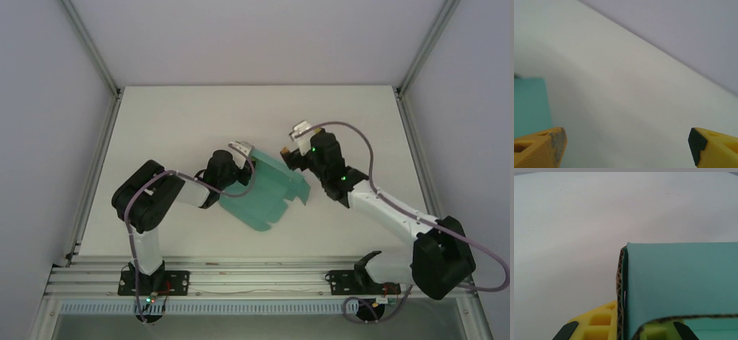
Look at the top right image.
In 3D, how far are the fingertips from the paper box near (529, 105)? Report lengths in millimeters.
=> About 195 millimeters
